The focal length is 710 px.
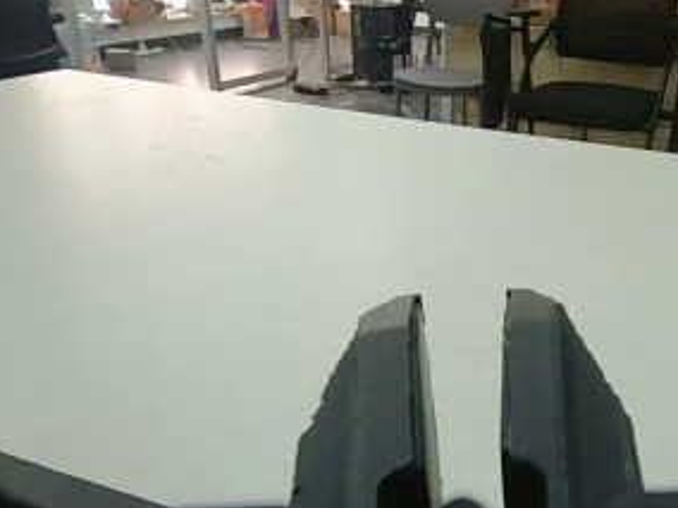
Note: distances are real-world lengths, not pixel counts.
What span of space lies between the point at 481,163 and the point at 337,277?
25.8 cm

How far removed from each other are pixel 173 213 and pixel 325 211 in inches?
3.91

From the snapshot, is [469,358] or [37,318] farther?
[37,318]

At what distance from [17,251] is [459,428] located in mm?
300

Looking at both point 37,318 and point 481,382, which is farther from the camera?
point 37,318

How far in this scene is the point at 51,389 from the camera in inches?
11.85

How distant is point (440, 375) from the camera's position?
0.962 ft

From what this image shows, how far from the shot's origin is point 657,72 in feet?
8.029

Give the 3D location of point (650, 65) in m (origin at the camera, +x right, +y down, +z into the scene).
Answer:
(1.085, -0.669, 2.426)

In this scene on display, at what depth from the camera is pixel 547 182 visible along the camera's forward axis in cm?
54.7

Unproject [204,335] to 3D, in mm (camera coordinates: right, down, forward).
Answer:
(-60, 38, 339)

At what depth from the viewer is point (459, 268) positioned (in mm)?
402

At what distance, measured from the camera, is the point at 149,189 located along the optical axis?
55.9cm

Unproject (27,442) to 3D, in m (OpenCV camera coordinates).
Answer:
(-0.108, 0.067, 0.269)

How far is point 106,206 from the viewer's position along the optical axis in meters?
0.522

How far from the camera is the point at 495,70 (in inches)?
97.41

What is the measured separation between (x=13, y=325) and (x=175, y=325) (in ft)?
0.235

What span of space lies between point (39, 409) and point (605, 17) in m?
2.618

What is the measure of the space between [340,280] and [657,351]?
0.172 meters

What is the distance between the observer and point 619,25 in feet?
8.126
